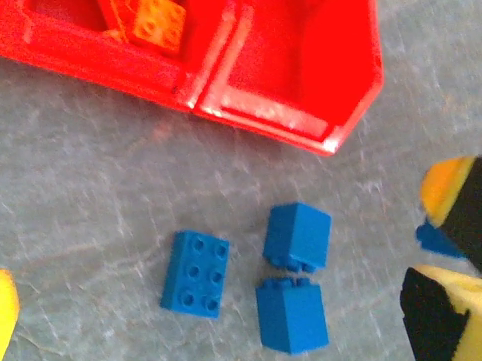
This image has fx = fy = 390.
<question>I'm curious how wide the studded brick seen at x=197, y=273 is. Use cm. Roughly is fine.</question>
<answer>4cm</answer>
